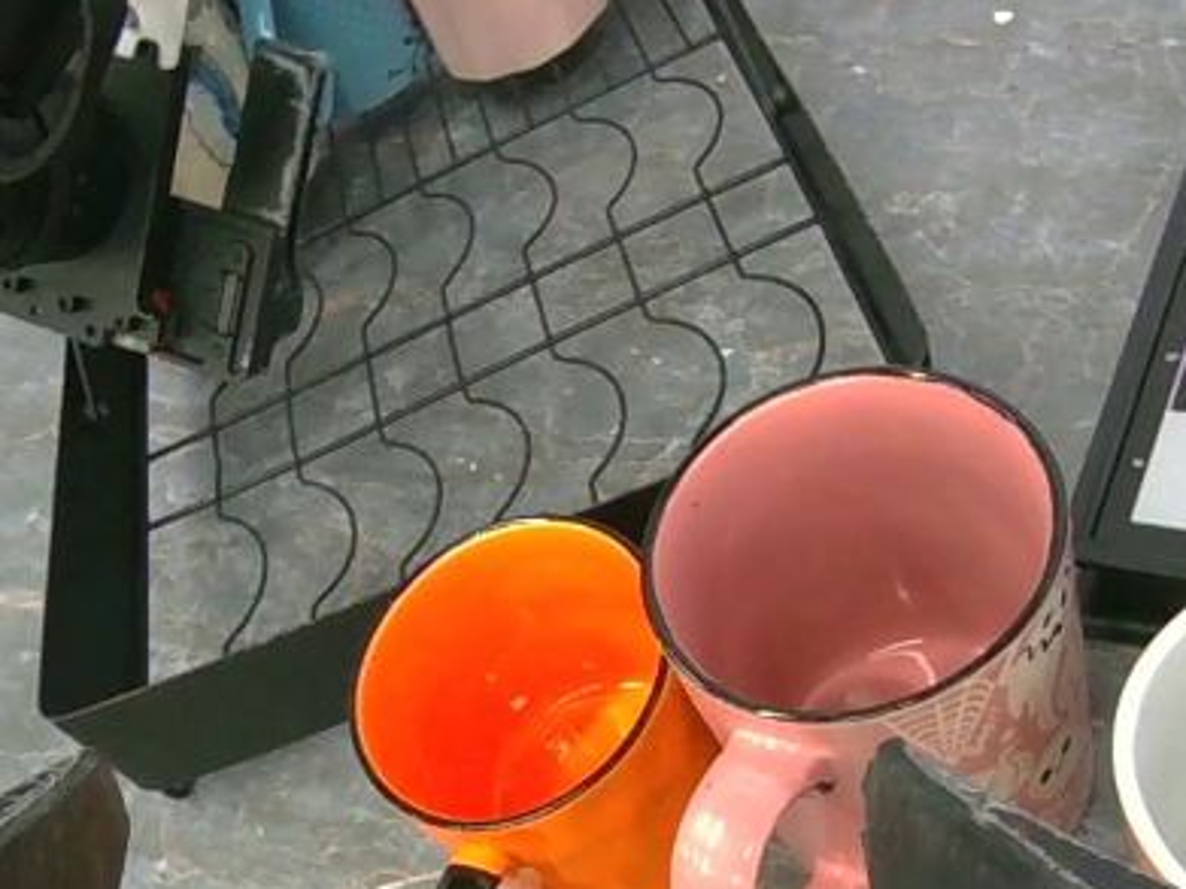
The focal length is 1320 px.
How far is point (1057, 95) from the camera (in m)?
0.47
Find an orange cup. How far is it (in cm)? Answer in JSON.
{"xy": [532, 735], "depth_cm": 38.5}
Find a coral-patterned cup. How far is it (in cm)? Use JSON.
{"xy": [862, 535], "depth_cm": 32.0}
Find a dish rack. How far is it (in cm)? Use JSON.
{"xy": [593, 262], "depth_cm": 51.8}
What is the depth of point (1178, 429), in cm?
33.9
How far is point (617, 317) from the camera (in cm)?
49.7
